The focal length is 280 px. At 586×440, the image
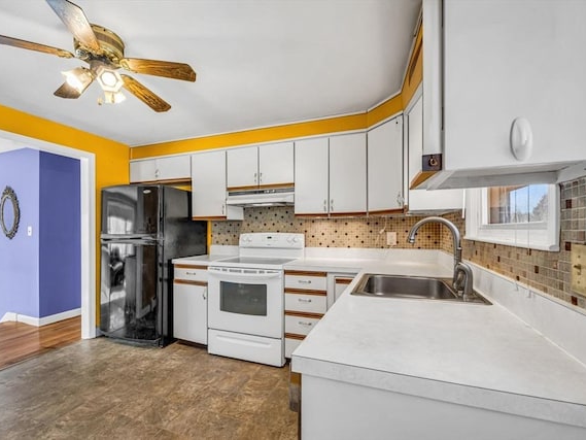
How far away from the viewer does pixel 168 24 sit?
4.79 feet

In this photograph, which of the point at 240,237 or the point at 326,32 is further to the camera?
the point at 240,237

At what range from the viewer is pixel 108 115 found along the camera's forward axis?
2647 mm

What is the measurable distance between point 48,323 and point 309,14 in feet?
15.0

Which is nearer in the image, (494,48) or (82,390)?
(494,48)

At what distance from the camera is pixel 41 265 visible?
3.55 m

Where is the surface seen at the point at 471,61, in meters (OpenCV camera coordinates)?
(0.38, -0.34, 0.61)

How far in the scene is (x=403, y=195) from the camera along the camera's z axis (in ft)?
7.22

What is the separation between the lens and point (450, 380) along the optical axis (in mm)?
625

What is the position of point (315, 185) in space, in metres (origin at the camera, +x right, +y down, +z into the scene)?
(0.22, -0.33, 2.77)

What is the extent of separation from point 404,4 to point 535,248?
1212 millimetres

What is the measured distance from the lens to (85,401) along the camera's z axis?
195cm

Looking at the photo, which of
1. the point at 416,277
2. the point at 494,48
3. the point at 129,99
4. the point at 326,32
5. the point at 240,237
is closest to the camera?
the point at 494,48

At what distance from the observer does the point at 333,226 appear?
9.80 feet

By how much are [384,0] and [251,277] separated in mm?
2130

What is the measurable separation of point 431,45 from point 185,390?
2.49m

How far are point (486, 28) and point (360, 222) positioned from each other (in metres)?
2.35

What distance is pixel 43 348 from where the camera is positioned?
2.82 meters

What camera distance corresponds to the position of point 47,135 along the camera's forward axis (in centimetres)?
273

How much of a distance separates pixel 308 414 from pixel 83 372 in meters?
2.55

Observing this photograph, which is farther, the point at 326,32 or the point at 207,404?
the point at 207,404

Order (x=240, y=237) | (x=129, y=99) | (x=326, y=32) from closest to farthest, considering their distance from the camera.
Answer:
(x=326, y=32) < (x=129, y=99) < (x=240, y=237)

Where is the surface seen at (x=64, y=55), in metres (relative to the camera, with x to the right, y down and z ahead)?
(-1.16, -0.84, 1.40)
